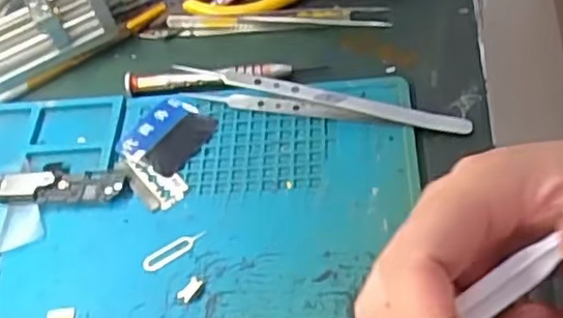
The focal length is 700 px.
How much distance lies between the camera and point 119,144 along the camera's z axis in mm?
380

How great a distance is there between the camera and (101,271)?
33.4cm

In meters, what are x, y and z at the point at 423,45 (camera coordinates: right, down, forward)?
(0.081, -0.065, 0.393)

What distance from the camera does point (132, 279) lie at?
33.1 cm

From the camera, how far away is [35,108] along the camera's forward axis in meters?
0.402

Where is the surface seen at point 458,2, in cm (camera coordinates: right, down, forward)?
(10.6, -9.3, 41.1)

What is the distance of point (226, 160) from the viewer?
366 millimetres

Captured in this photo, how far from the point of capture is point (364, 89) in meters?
0.378

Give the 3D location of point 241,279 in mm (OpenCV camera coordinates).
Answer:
(-18, 55, 322)

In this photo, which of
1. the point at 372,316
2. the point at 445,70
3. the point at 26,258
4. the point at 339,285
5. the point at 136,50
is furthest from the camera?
the point at 136,50

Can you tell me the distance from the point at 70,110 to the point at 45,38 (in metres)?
0.047

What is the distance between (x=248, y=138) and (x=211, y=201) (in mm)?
43

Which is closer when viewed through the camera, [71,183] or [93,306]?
[93,306]

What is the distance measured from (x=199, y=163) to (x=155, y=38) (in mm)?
108

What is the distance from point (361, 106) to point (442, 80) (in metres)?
0.051

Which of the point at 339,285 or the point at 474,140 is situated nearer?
the point at 339,285

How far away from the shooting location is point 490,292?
214 millimetres

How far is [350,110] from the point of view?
361 mm

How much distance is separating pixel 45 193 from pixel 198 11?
0.144m

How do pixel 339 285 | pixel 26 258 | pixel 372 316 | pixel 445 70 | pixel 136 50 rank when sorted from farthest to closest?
pixel 136 50, pixel 445 70, pixel 26 258, pixel 339 285, pixel 372 316

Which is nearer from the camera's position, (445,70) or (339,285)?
(339,285)

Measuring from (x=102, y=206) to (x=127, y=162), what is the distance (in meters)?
0.028

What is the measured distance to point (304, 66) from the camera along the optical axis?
0.395 metres
